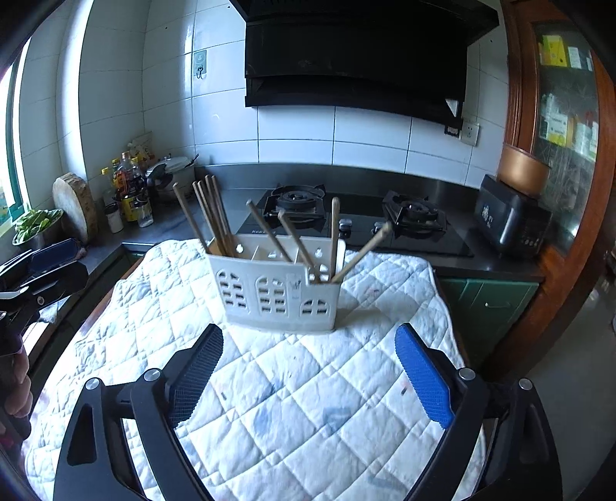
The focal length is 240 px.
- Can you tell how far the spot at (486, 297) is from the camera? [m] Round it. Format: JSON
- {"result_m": 0.62}
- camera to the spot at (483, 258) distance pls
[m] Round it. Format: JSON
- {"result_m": 0.62}
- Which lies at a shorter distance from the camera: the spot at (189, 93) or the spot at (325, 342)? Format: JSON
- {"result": "spot at (325, 342)"}
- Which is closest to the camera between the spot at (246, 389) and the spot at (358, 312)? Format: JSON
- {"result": "spot at (246, 389)"}
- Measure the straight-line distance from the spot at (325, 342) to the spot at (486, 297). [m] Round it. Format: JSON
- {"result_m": 0.62}
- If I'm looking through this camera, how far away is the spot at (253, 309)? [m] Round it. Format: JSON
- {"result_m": 0.36}
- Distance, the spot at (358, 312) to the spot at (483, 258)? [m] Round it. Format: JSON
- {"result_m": 0.53}
